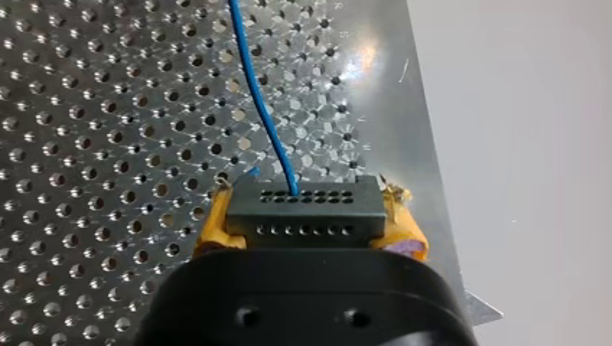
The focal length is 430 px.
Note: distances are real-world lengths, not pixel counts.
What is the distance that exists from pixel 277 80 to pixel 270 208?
19.3cm

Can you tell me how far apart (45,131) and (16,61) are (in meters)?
0.048

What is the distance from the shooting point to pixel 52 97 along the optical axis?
0.277 metres

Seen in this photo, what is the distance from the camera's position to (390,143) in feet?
1.005

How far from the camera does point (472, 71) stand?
0.322 metres

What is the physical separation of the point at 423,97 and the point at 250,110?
4.87 inches

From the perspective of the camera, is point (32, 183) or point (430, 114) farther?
point (430, 114)

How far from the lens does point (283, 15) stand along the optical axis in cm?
29.8

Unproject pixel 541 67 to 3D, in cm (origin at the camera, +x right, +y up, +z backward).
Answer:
(18.1, 8.5, -33.0)

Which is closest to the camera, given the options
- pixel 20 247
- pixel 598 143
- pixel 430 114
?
pixel 20 247

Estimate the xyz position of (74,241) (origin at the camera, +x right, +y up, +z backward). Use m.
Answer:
(-0.148, -0.041, -0.279)

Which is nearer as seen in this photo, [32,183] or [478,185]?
[32,183]

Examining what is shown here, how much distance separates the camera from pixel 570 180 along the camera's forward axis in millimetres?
335

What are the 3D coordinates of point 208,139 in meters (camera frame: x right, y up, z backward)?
(-0.064, 0.026, -0.289)

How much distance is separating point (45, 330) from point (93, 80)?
0.534ft

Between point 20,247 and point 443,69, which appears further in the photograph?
point 443,69

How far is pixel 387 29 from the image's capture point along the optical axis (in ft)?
1.008

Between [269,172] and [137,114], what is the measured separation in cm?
9.3

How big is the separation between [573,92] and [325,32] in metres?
0.199

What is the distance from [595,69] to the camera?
337mm

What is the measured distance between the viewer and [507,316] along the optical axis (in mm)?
333

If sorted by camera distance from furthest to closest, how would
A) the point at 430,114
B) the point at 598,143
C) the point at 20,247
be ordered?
the point at 598,143
the point at 430,114
the point at 20,247

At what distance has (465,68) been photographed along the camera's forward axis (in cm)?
32.1
